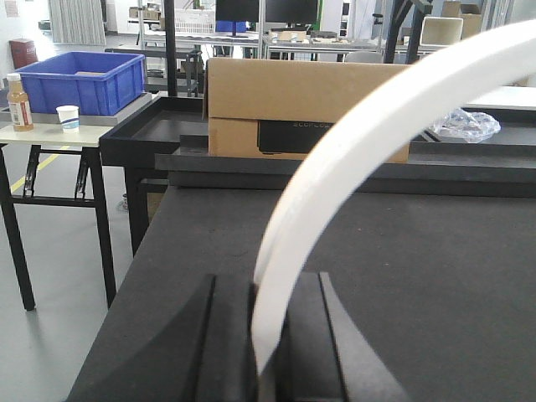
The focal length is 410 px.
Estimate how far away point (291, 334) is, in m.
0.081
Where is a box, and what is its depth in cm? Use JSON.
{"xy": [270, 108], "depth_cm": 90.1}
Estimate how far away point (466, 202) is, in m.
0.934
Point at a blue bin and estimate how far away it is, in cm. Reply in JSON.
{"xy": [56, 81], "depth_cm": 142.8}
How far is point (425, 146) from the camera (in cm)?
115.8
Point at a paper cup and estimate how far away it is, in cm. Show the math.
Location: (68, 113)
Edges: (67, 105), (69, 132)
Apparent span = sqrt((69 - 67)**2 + (132 - 105)**2) = 27 px
Real span ~ 9.0 cm
Depth = focal length * real span / apparent span = 410 * 9.0 / 27 = 136.7 cm
